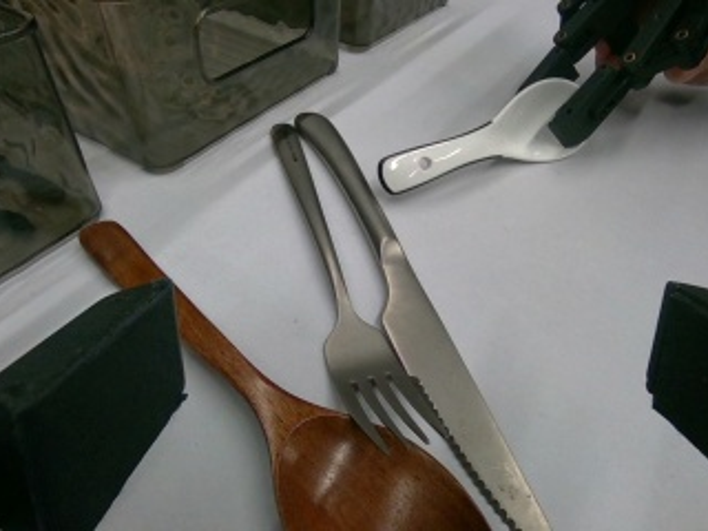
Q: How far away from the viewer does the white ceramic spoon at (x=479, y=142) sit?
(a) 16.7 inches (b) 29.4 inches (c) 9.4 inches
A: (c) 9.4 inches
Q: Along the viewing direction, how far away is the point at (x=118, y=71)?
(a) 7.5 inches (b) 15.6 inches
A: (a) 7.5 inches
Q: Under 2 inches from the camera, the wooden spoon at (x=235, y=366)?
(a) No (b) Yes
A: (a) No
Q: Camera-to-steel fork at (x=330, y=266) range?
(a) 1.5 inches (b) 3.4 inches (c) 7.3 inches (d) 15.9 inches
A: (c) 7.3 inches
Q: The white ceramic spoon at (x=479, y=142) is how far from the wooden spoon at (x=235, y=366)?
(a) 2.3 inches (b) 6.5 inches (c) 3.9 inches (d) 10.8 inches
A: (b) 6.5 inches
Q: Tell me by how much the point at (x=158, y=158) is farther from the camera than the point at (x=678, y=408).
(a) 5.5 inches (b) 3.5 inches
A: (a) 5.5 inches
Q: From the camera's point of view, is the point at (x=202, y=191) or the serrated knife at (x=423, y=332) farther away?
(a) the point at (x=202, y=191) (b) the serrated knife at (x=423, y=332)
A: (a) the point at (x=202, y=191)
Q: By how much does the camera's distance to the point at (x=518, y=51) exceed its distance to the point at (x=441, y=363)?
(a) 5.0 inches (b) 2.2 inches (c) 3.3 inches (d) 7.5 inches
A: (d) 7.5 inches
